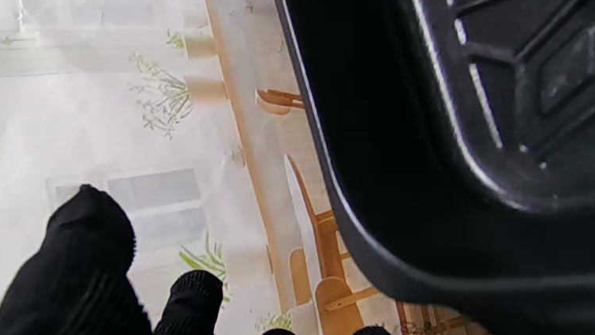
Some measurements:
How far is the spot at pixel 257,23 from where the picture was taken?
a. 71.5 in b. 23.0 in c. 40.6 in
b. 23.0 in
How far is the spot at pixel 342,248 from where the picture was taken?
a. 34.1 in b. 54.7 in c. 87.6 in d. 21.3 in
d. 21.3 in
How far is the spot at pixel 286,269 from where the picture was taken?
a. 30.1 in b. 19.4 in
b. 19.4 in
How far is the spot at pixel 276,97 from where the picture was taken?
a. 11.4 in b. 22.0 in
b. 22.0 in
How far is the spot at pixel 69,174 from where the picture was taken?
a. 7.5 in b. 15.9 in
b. 15.9 in
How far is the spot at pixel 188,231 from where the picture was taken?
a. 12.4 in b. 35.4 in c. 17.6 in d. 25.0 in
c. 17.6 in
